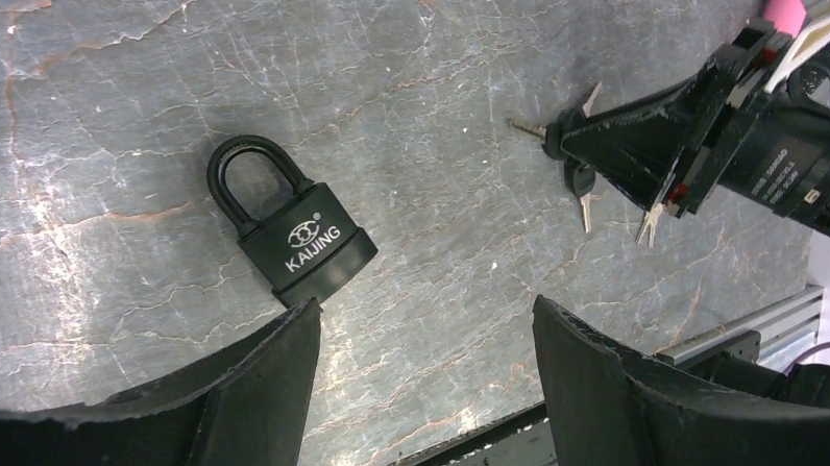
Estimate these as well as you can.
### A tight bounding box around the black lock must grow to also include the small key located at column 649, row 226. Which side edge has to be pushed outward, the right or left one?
right

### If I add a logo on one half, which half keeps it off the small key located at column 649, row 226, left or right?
left

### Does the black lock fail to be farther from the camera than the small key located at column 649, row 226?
yes

